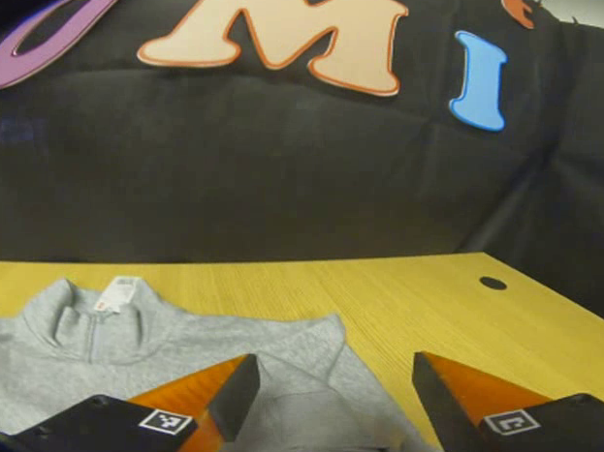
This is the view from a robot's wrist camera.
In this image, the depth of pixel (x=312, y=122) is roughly 41.2 cm.
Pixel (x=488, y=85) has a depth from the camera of 43.3 cm.
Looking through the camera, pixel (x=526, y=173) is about 51.9 cm away.
